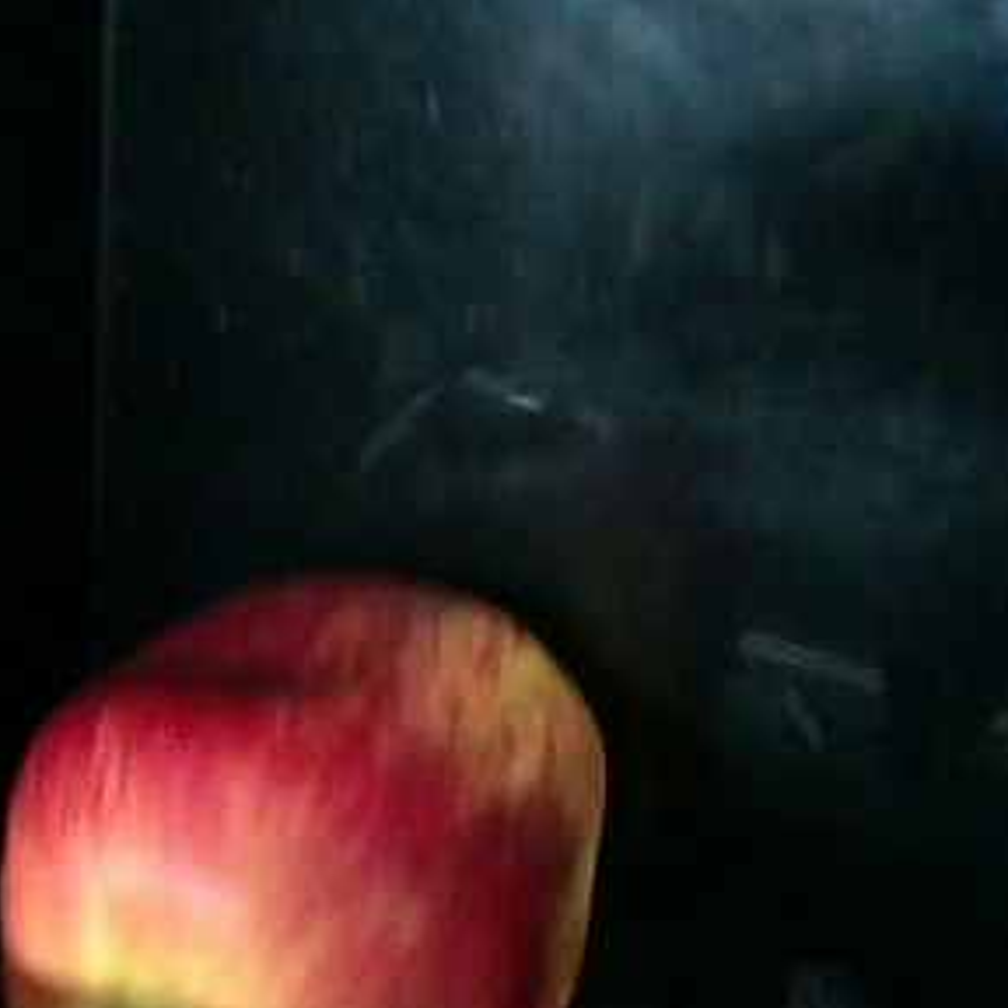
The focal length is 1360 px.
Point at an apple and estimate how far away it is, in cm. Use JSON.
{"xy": [299, 873], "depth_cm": 13.6}
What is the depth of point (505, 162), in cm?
16.0
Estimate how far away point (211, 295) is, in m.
0.183
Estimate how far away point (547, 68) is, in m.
0.154
